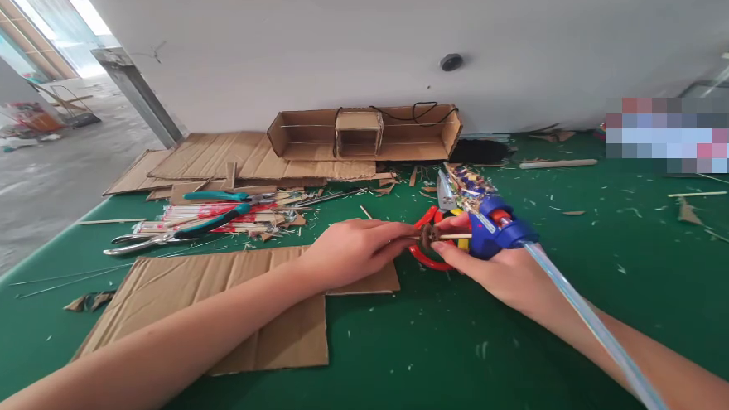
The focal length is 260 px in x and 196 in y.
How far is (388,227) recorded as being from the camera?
0.272 m

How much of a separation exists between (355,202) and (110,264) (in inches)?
14.04

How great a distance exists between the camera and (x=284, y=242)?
35.7 centimetres

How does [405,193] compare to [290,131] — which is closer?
[405,193]

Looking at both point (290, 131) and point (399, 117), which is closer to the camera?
point (399, 117)

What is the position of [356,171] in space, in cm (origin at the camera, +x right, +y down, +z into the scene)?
(-1.3, -7.5, 42.9)

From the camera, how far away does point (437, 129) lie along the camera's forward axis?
49.0cm

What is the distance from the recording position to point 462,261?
256 millimetres

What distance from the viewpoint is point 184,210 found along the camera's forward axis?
1.318 ft

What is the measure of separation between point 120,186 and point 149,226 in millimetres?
175

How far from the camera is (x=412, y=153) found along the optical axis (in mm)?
467

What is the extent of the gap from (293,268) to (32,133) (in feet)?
13.964

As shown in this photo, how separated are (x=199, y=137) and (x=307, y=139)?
0.266 metres

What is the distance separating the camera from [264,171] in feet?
1.455

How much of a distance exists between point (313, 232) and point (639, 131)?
608 mm

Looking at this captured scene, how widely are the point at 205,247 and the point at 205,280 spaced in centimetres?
7.2

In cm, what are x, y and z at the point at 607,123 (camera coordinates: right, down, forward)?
(46.3, -21.0, 54.0)

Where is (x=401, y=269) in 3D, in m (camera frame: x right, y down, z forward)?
(0.041, 0.097, 0.323)

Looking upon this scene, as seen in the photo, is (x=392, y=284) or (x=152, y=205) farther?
(x=152, y=205)

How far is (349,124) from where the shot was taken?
405 mm

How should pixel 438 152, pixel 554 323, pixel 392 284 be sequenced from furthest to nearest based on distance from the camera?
pixel 438 152
pixel 392 284
pixel 554 323

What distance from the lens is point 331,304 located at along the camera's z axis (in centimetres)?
28.7

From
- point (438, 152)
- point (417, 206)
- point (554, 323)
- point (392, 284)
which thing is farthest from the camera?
point (438, 152)
